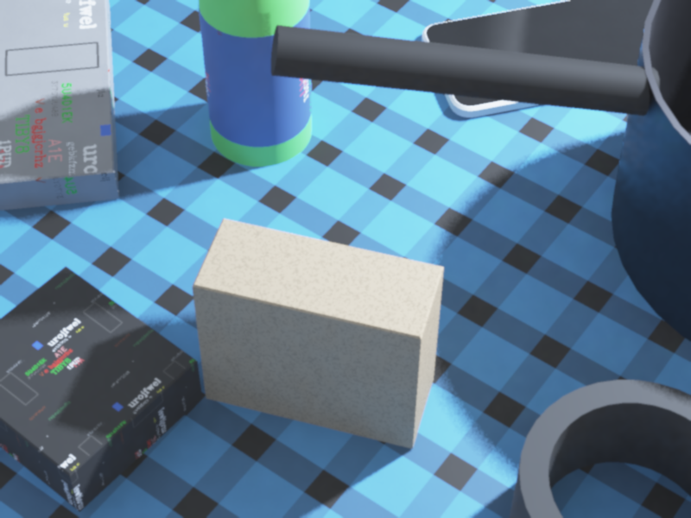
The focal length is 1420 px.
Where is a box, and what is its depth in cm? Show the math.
Position in the image: (318, 331)
Edge pixels: (194, 306), (435, 359)
Span in the image = √((435 − 194)² + (359 − 306)²) = 247 px
True span ≈ 11.0 cm
Depth = focal length × true span ÷ span in the image = 1420 × 11.0 ÷ 247 = 63.2 cm
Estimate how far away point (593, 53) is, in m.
0.800
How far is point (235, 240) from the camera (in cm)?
61.0
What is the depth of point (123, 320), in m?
0.649
